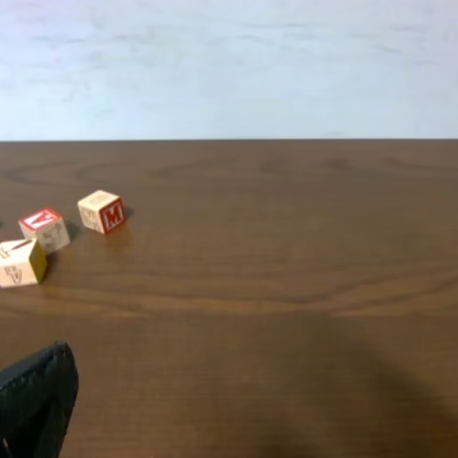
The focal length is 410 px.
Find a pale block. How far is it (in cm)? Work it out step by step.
Pixel: (18, 258)
Opposite edges: (16, 241), (20, 286)
Size in pixels = √((20 − 16)² + (286 − 241)²) = 45 px
True size ≈ 3.8 cm
Distance from the camera = focal length × true size / size in pixels = 410 × 3.8 / 45 = 34.6 cm
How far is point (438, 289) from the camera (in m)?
0.347
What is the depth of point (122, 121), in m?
0.585
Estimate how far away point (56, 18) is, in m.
0.512
